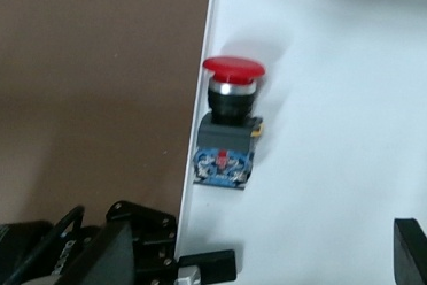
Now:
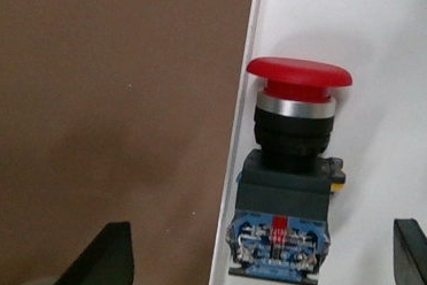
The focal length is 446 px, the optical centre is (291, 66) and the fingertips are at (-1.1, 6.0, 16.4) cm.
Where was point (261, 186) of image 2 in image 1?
[211, 134]
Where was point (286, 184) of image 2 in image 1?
[226, 132]
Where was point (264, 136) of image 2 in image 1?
[213, 104]
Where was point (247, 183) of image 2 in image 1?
[203, 132]
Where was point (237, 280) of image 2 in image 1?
[198, 187]
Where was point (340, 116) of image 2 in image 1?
[260, 91]
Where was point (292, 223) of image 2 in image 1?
[229, 154]
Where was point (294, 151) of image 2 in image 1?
[231, 113]
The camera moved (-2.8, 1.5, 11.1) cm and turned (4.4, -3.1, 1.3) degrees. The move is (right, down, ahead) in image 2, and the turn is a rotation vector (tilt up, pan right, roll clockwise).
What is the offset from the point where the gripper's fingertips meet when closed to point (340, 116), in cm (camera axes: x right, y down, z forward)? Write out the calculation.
Match in image 1: (260, 91)
Lens distortion: small
Without the rotation = (260, 91) rotated by (-4.4, 3.1, -1.3) degrees = (285, 126)
Shift in x = 285 - 340 = -55 px
Pixels from centre = 285 - 291 = -6 px
Depth = (focal length * move right - pixels from centre * move ahead) / shift = (446 * (-2.8) - (-6) * 11.1) / (-55) = (-1248.8 - (-66.6)) / (-55) = -1182.2 / (-55) = 21.5 cm
Right of the camera = (x - centre x) * depth / focal length = (340 - 291) * 21.5 / 446 = 2.4 cm
Down from the camera = (y - centre y) * depth / focal length = (116 - 66) * 21.5 / 446 = 2.4 cm
From the fingertips = (right, down, depth) - fingertips = (2.4, 2.4, 21.5) - (-1.1, 6.0, 16.4) = (3.5, -3.6, 5.1) cm
Between the fingers? no
